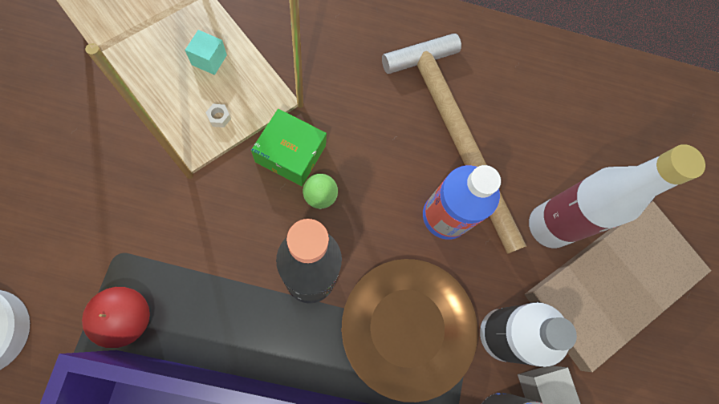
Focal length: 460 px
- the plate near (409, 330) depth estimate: 54.3 cm
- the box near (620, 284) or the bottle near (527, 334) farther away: The box
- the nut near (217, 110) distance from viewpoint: 58.9 cm
